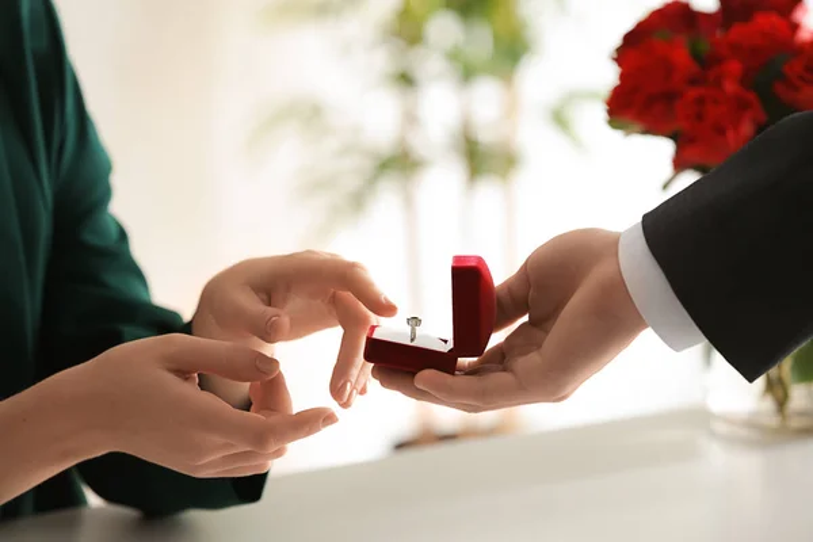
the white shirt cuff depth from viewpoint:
74.4 cm
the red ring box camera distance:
79.3 cm
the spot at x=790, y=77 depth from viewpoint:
88.6 cm
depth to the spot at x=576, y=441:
99.1 cm
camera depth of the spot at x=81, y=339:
91.7 cm
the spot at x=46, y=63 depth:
96.3 cm
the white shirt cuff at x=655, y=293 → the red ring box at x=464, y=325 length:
11.1 cm
